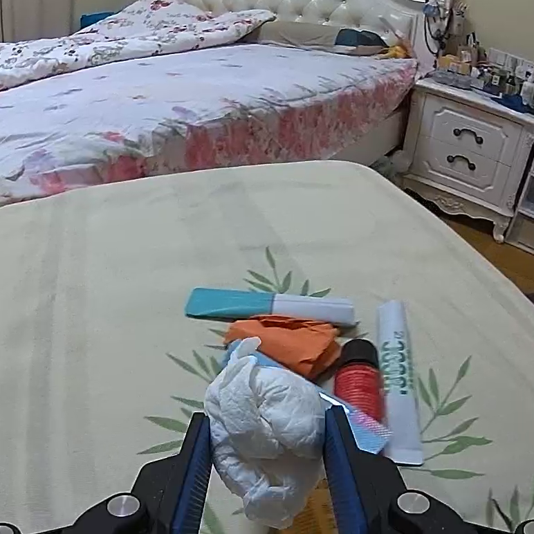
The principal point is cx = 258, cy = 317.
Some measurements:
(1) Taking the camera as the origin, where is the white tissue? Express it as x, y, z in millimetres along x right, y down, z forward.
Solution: (0, 24, 108)
